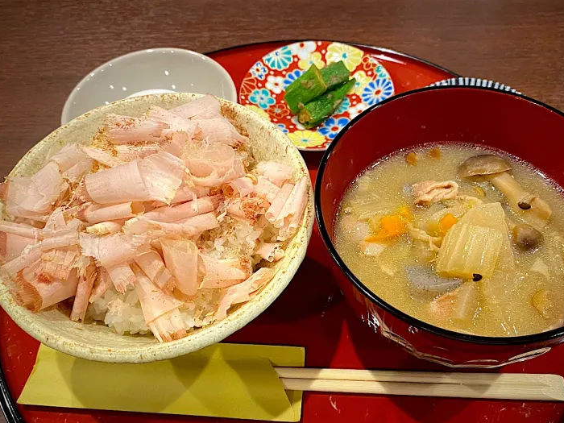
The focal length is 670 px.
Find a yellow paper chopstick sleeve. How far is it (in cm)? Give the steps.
Pixel: (174, 383)
Edges: (26, 383), (300, 392)
Span in the image = √((300 − 26)² + (392 − 383)²) = 274 px
True span ≈ 11.6 cm
Depth = focal length × true span ÷ span in the image = 670 × 11.6 ÷ 274 = 28.4 cm
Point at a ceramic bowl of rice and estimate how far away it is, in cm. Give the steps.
Pixel: (125, 306)
Edges: (31, 335), (292, 144)
Span in the image = √((292 − 31)² + (335 − 144)²) = 323 px
True span ≈ 13.0 cm
Depth = focal length × true span ÷ span in the image = 670 × 13.0 ÷ 323 = 27.0 cm
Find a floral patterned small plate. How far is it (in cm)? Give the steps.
Pixel: (291, 68)
Edges: (239, 93), (391, 80)
Span in the image = √((391 − 239)² + (93 − 80)²) = 153 px
True span ≈ 9.5 cm
Depth = focal length × true span ÷ span in the image = 670 × 9.5 ÷ 153 = 41.6 cm
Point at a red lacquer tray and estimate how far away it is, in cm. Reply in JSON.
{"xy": [323, 414], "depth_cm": 28.1}
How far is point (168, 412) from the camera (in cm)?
27.8
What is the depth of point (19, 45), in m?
0.48
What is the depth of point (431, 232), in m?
0.29
